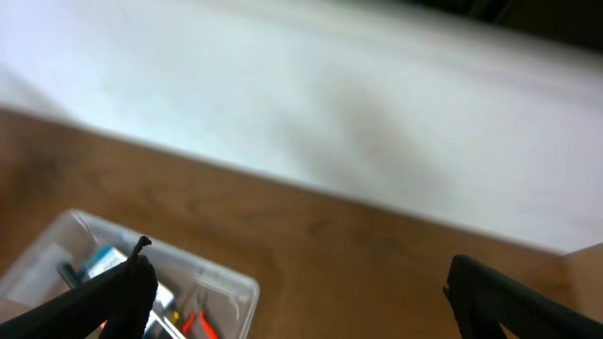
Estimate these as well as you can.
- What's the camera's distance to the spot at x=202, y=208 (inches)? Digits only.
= 23.7
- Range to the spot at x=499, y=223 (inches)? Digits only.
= 24.3
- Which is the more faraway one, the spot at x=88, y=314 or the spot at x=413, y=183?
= spot at x=413, y=183
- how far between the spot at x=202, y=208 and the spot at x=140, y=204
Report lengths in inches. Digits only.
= 4.6
